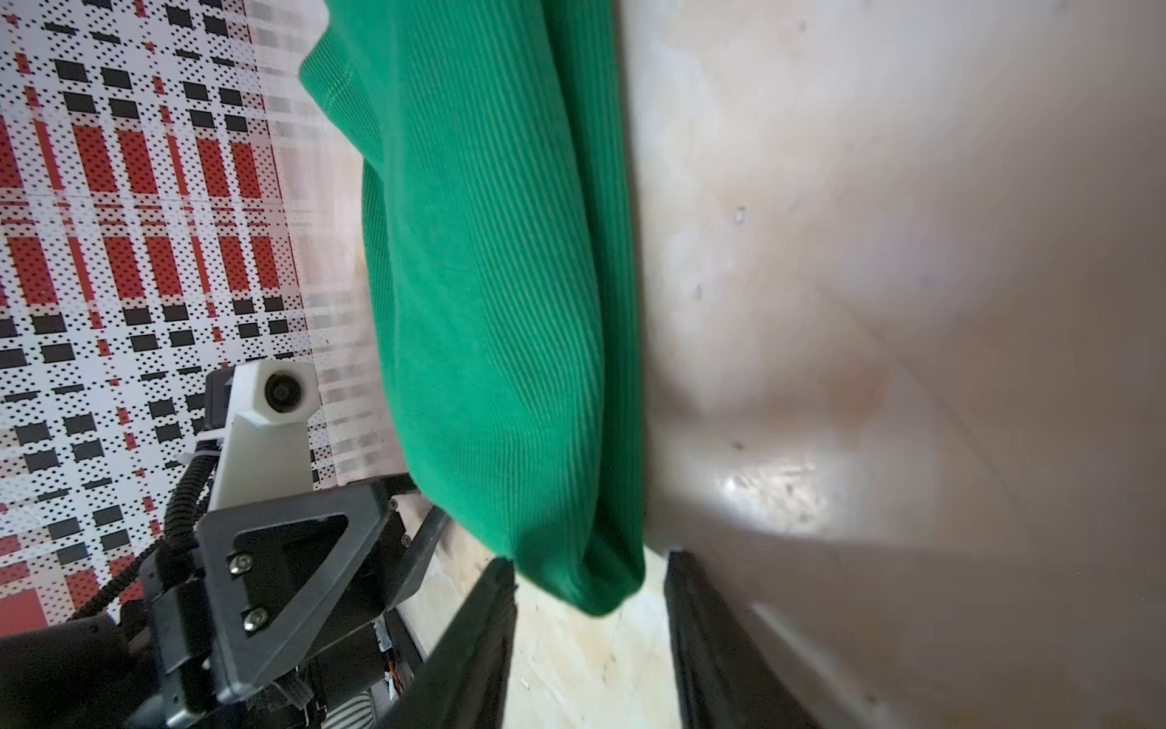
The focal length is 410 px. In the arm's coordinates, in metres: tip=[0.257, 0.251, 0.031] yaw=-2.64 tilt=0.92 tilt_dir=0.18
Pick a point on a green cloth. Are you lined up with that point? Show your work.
Green cloth: at (471, 92)
Spot straight below the gripper: (585, 590)
Gap right in the image ≈ -0.023 m
Gap up in the image ≈ 0.100 m
Image right, in the arm's axes = (cos(yaw), sin(yaw)) = (cos(-2.64), sin(-2.64)) = (-0.877, -0.481)
Image up, in the arm's axes = (-sin(yaw), cos(yaw)) = (0.481, -0.877)
Move = gap right × image right + gap up × image up = -0.023 × (-0.877, -0.481) + 0.100 × (0.481, -0.877) = (0.068, -0.077) m
Goal = tip + move = (0.257, 0.251) + (0.068, -0.077) = (0.325, 0.174) m
Distance to move = √(0.068² + (-0.077)²) = 0.103 m
Lined up (within 0.02 m)? 0.103 ≥ 0.02, so no
